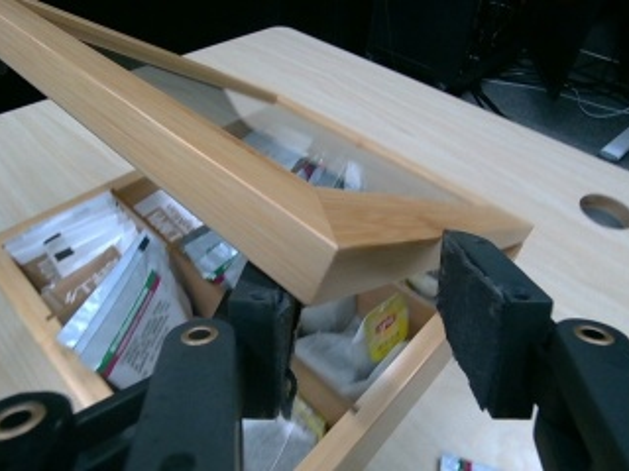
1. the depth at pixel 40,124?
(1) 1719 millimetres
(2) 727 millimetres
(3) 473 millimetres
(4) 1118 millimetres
3
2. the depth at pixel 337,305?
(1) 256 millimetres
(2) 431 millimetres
1
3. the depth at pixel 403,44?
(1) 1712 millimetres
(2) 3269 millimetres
1
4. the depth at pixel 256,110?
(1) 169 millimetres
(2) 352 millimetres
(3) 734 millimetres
2
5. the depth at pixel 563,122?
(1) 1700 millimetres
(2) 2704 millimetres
1
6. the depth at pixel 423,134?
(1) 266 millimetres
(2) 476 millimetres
2
